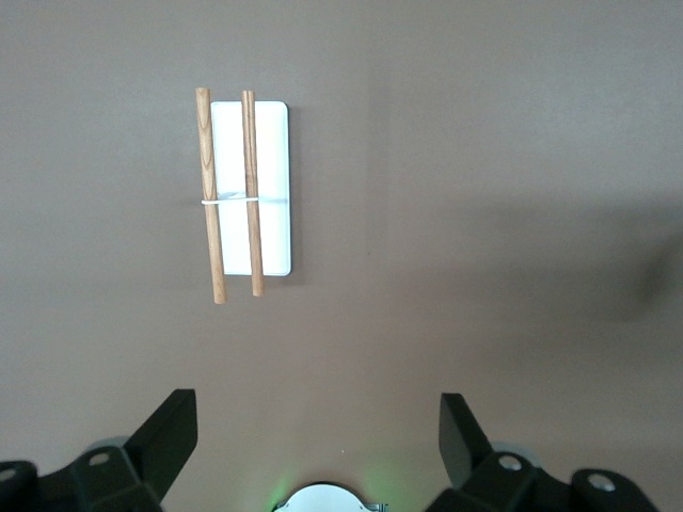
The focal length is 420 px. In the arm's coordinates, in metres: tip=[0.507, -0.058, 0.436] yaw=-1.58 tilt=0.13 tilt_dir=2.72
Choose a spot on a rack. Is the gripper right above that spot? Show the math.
Rack: at (247, 187)
Where the gripper would land: (353, 241)
Offset right in the image ≈ -0.120 m
Offset up in the image ≈ 0.082 m
Image right, in the arm's axes = (cos(yaw), sin(yaw)) = (cos(-1.58), sin(-1.58)) = (-0.009, -1.000)
Image up, in the arm's axes = (-sin(yaw), cos(yaw)) = (1.000, -0.009)
Move = offset right × image right + offset up × image up = -0.120 × (-0.009, -1.000) + 0.082 × (1.000, -0.009) = (0.083, 0.119) m
Target = tip + move = (0.507, -0.058) + (0.083, 0.119) = (0.590, 0.061) m
Distance to move = √(0.083² + 0.119²) = 0.145 m
Lined up (within 0.02 m)? 0.145 ≥ 0.02, so no
